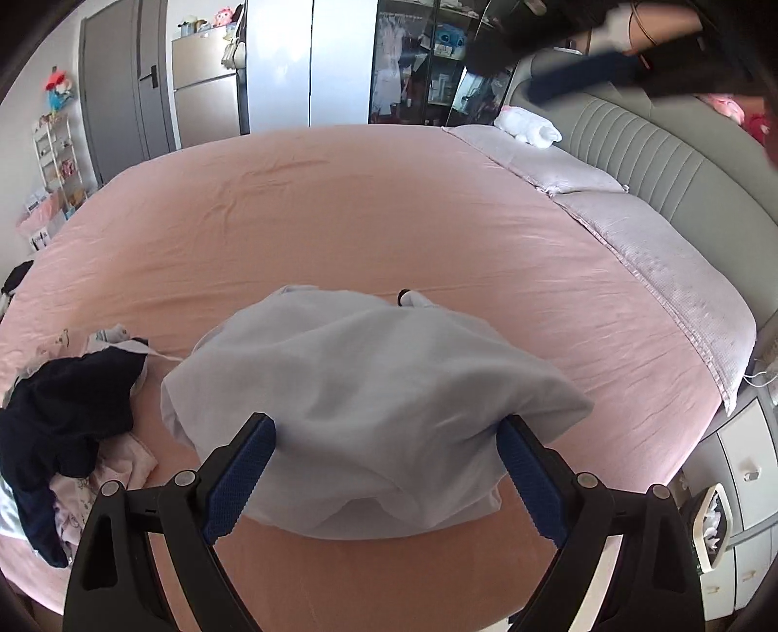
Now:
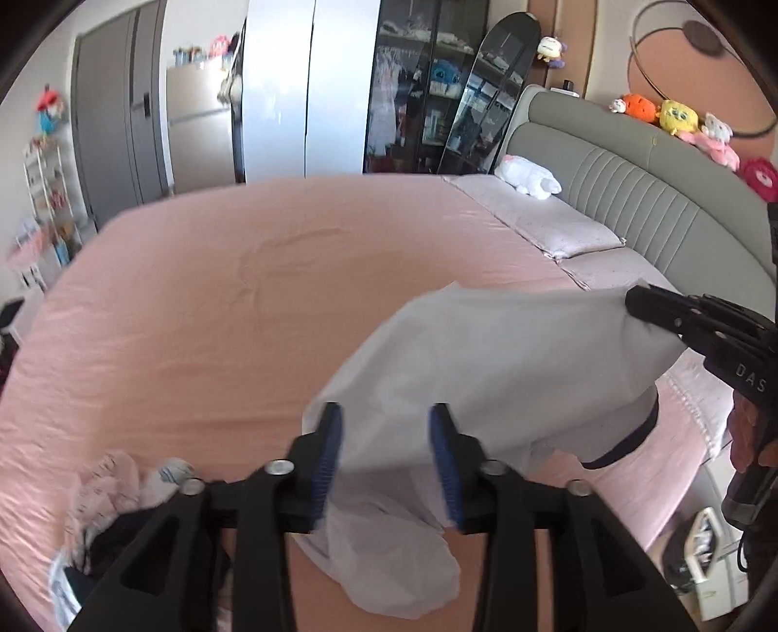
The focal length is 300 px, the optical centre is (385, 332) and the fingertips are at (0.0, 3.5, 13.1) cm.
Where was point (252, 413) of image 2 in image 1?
[197, 293]
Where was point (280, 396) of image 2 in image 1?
[227, 279]
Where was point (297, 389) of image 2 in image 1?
[246, 273]
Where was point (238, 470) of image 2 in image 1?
[170, 339]
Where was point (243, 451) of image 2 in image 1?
[180, 324]
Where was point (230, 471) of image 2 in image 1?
[163, 341]
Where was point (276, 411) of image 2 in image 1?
[218, 290]
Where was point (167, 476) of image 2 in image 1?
[101, 336]
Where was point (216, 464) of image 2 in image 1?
[154, 335]
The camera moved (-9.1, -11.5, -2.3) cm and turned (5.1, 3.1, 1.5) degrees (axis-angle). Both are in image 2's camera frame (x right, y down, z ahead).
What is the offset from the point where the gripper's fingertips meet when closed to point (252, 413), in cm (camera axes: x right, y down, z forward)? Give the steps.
Match in image 1: (197, 293)
Lens distortion: too large to triangulate
Estimated depth ≈ 33.4 cm
Right of the camera ≈ -16.4 cm
Down from the camera ≈ 10.0 cm
From the fingertips = (right, down, depth) − fingertips = (-16.4, 10.0, 33.4) − (0.0, 3.5, 13.1) = (-16.4, 6.5, 20.3) cm
Between the fingers? no
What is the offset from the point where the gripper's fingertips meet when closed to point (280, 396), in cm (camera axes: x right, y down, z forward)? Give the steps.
Match in image 1: (227, 279)
Lens distortion: too large to triangulate
Estimated depth ≈ 35.9 cm
Right of the camera ≈ -13.3 cm
Down from the camera ≈ 8.1 cm
From the fingertips = (right, down, depth) − fingertips = (-13.3, 8.1, 35.9) − (0.0, 3.5, 13.1) = (-13.3, 4.6, 22.8) cm
Between the fingers? no
